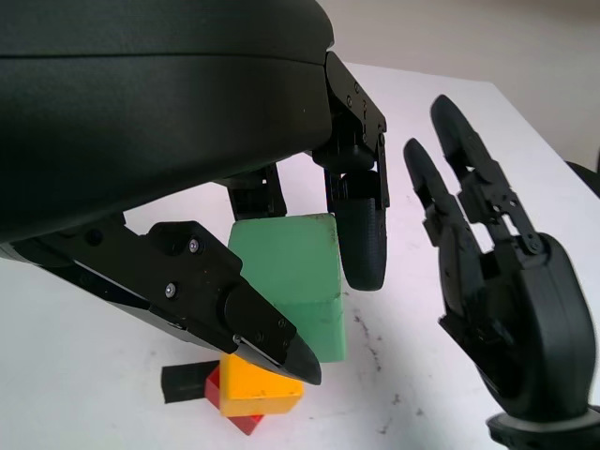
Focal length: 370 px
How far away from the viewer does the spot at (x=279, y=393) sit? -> about 213 millimetres
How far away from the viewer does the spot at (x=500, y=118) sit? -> about 734 millimetres
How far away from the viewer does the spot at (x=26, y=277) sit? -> about 314 millimetres
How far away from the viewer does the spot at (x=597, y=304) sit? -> about 463 millimetres
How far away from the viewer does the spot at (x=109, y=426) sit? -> about 264 millimetres
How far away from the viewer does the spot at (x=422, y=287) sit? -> about 415 millimetres
